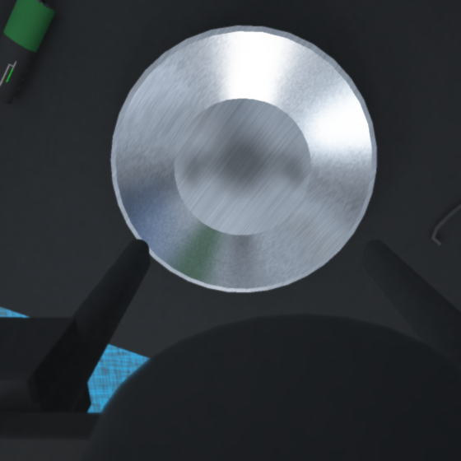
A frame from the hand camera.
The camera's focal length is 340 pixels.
### Checking: how far is the battery from my camera right now?
200 mm

### Starting from the current fingertip position, how should the arm move in the gripper frame to reach the plate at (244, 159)?
left by 3 mm; up by 31 mm; forward by 94 mm

### What distance is the point at (292, 97) from the camera at?
215 mm

### Is the battery left or right of the robot hand?
left

### The distance from the gripper fingertips to the point at (374, 8) is what?
174 mm

